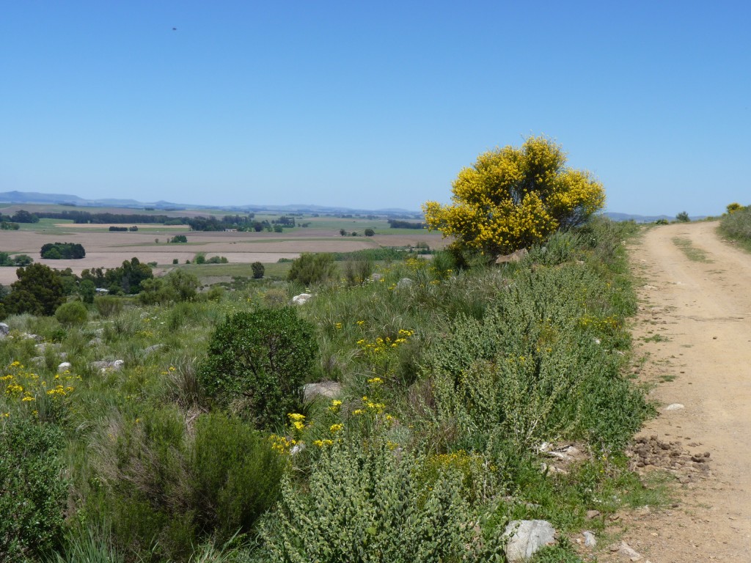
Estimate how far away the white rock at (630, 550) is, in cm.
357.0
